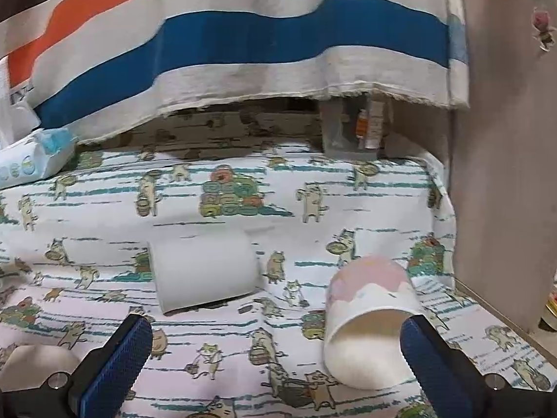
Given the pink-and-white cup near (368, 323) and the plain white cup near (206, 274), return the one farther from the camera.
the plain white cup
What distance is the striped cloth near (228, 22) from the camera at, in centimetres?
27.1cm
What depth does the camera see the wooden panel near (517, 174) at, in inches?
9.9in
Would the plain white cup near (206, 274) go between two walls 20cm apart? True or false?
true
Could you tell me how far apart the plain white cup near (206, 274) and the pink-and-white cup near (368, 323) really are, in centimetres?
16.4cm
